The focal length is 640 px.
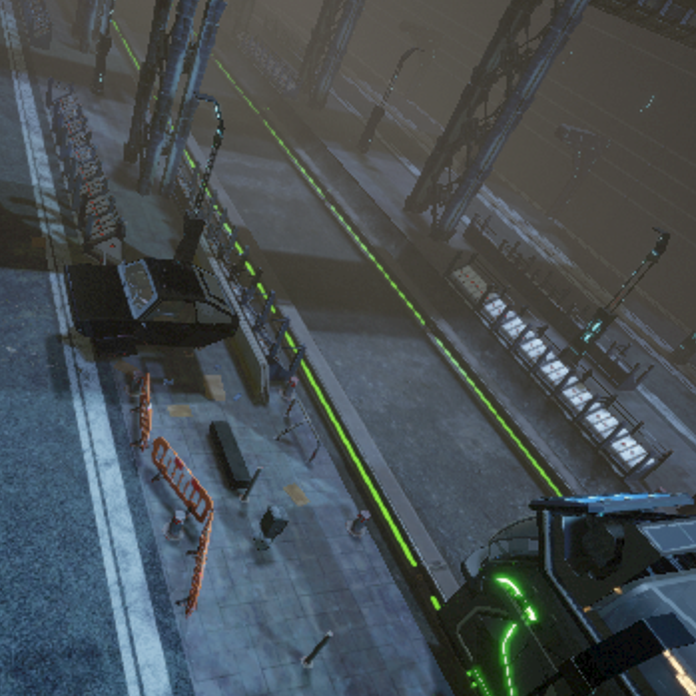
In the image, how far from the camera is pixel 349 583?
13.1 meters

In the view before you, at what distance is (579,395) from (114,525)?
16.7 m

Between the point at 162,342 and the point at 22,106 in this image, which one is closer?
the point at 162,342

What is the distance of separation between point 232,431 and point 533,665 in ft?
24.7

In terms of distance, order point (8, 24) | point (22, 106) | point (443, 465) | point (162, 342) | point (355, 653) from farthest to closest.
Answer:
point (8, 24)
point (22, 106)
point (443, 465)
point (162, 342)
point (355, 653)

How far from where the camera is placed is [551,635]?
1088 centimetres

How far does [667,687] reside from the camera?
10.9 meters

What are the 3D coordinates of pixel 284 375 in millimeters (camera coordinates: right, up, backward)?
(-1864, -813, -17465)

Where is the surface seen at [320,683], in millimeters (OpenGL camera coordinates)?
(-546, -6000, -11082)

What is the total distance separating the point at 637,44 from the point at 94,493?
38214mm

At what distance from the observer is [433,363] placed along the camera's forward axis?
24.1 metres

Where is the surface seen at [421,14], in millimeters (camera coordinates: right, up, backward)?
(5040, 25440, -52889)

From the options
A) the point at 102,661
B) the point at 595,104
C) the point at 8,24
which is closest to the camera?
the point at 102,661

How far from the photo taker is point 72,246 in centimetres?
1839

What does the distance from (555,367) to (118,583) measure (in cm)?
1762

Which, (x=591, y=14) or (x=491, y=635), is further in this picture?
(x=591, y=14)

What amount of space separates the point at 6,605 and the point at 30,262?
415 inches

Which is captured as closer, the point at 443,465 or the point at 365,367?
the point at 443,465

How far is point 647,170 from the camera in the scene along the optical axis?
37.6m

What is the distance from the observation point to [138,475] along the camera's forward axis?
12827mm

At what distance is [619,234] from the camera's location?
38650 millimetres

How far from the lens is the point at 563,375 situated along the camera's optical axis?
23685 millimetres

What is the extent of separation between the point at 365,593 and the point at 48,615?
634cm
